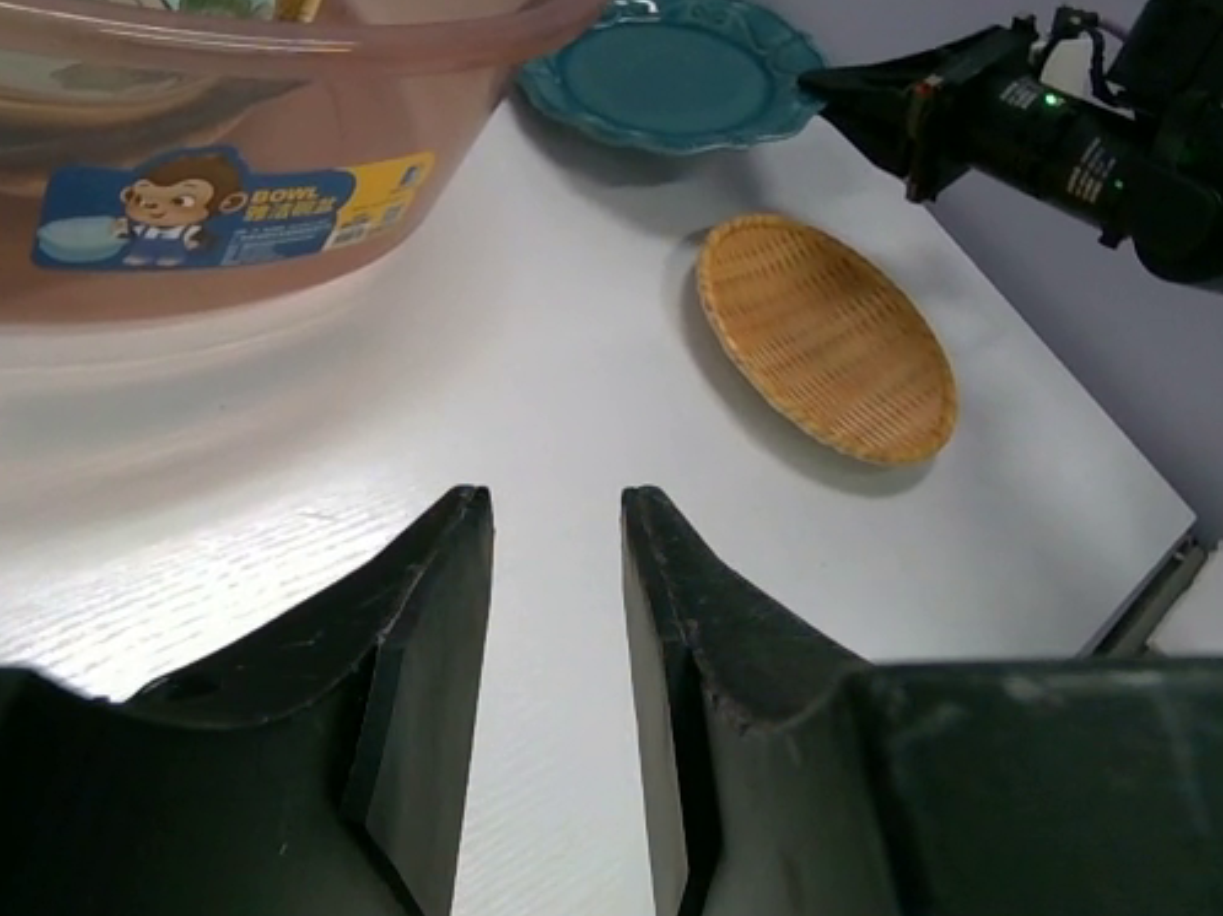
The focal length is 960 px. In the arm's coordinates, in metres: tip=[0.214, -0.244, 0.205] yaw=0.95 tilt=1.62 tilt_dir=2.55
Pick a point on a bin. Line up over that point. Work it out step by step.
Bin: at (411, 65)
Spot straight below the gripper: (271, 859)
Error right in the picture ≈ -0.031 m (as if seen from straight overhead; perspective puts the point's pixel right of the landing spot)
Error up in the picture ≈ 0.178 m
Picture right, in the arm's axes = (cos(yaw), sin(yaw)) = (cos(0.95), sin(0.95)) = (0.582, 0.813)
Picture up, in the arm's axes = (-sin(yaw), cos(yaw)) = (-0.813, 0.582)
Move = error right × picture right + error up × picture up = -0.031 × (0.582, 0.813) + 0.178 × (-0.813, 0.582) = (-0.163, 0.078) m
Target = tip + move = (0.214, -0.244) + (-0.163, 0.078) = (0.051, -0.166) m
Distance to move = √((-0.163)² + 0.078²) = 0.181 m
Lined up before moving (within 0.02 m)? 0.181 ≥ 0.02, so no
